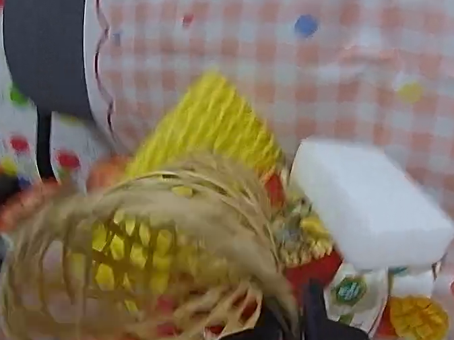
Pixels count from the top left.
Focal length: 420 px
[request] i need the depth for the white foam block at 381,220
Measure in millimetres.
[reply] Somewhere near 220 millimetres.
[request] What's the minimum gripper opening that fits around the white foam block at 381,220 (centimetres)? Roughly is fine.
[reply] I'd put it at 11 centimetres.
